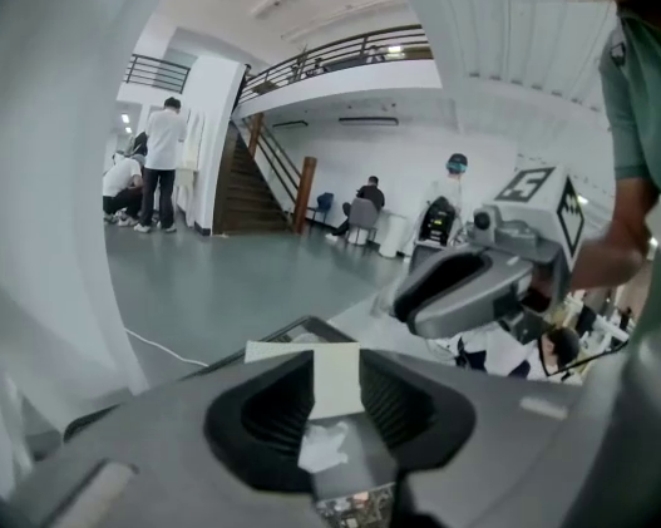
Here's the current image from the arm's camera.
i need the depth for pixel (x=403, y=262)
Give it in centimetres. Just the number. 333.3
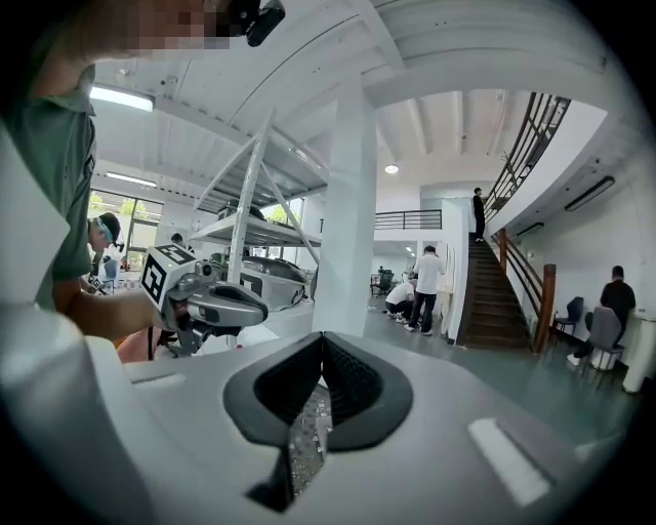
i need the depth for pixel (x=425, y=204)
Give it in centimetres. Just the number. 512.7
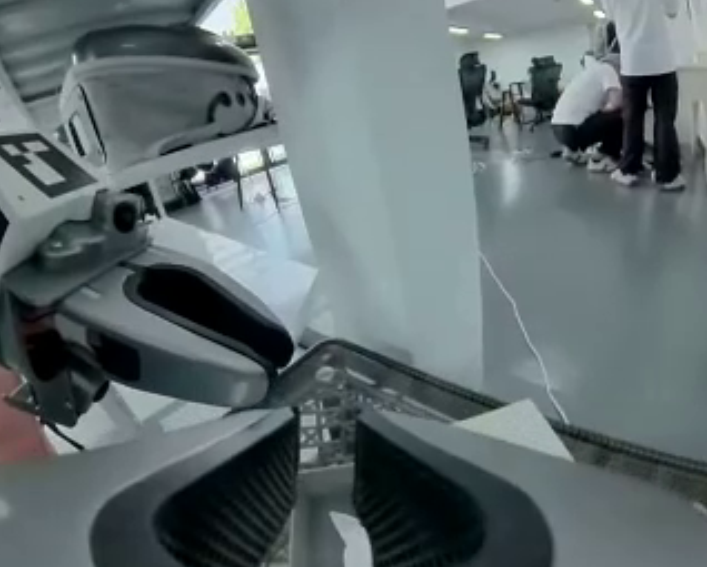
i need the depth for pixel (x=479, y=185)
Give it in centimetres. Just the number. 221.2
